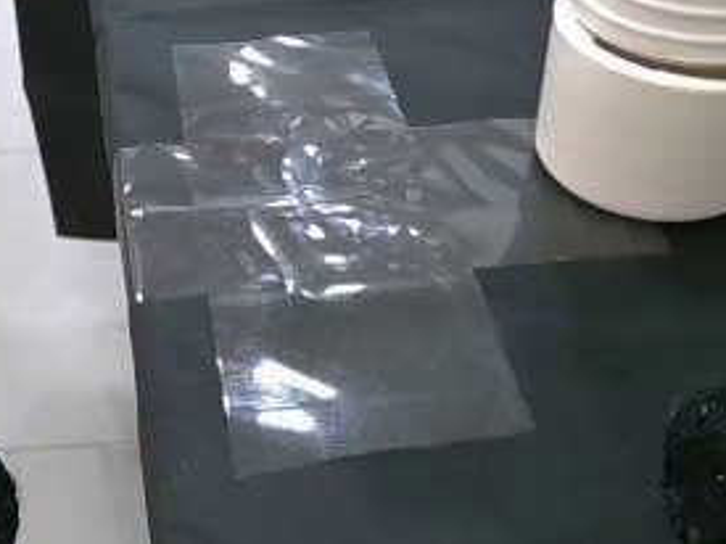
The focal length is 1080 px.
- deeper object, pixel (281, 270) vs pixel (85, 460): pixel (85, 460)
- camera depth of pixel (143, 27): 33.9 cm
- closest to lens, pixel (542, 484) or pixel (244, 238): pixel (542, 484)
- nearer item, pixel (133, 172) vs pixel (529, 468): pixel (529, 468)
- true distance pixel (542, 484) to pixel (281, 270): 8.3 cm
